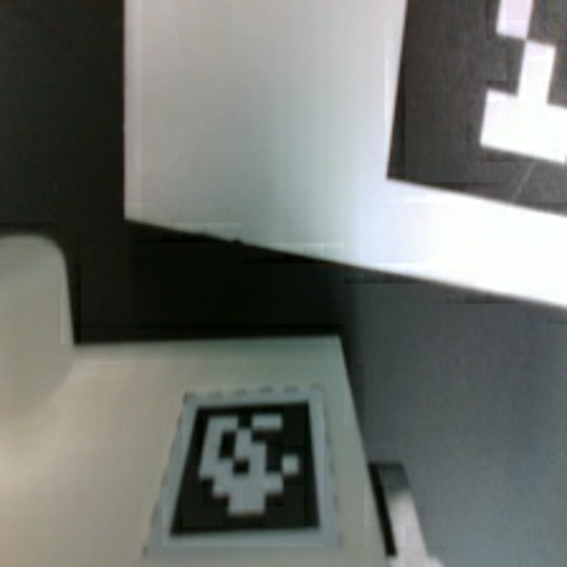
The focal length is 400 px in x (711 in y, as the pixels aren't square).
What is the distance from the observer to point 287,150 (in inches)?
3.28

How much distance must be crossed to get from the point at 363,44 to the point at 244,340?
4.3 cm

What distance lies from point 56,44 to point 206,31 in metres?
0.03

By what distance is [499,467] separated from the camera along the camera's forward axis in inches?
3.81

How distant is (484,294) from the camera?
3.53 inches

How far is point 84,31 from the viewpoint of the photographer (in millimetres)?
79

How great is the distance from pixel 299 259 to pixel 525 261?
50mm

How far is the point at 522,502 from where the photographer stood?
9.8cm

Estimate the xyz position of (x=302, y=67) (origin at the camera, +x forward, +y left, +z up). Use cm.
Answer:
(8.1, -0.3, 2.4)

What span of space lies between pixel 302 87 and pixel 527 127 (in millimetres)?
47

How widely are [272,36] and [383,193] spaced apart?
29 mm

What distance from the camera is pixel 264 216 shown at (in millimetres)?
86

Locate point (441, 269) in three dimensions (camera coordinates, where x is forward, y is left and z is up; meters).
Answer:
(0.088, -0.034, 0.001)

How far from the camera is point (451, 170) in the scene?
0.09 metres

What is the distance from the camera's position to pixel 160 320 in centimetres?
8.9

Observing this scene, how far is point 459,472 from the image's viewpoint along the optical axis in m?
0.10

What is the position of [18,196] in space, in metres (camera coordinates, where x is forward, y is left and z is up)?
(0.085, 0.057, 0.010)

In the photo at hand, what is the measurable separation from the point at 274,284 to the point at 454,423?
0.05 metres
